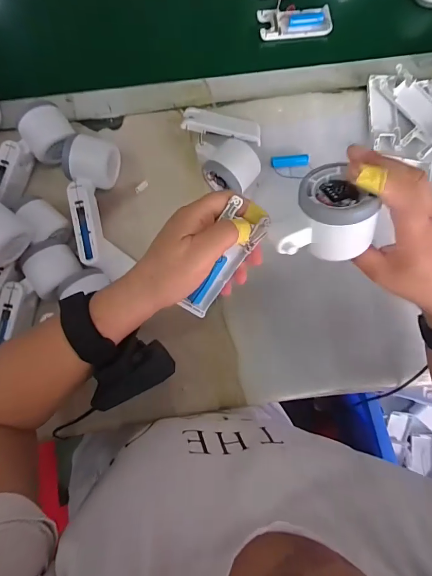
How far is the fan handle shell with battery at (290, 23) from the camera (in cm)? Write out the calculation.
Opposite edges: (258, 22), (331, 14)
True size ≈ 10.7 cm
Size in the image = √((331 − 258)² + (22 − 14)²) = 73 px
Focal length ≈ 350 px
Depth = focal length × true size / size in the image = 350 × 10.7 / 73 = 51.3 cm
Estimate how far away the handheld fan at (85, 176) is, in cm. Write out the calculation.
Opposite edges: (88, 135), (88, 263)
True size ≈ 16.1 cm
Size in the image = 263 − 135 = 128 px
Depth = focal length × true size / size in the image = 350 × 16.1 / 128 = 44.0 cm
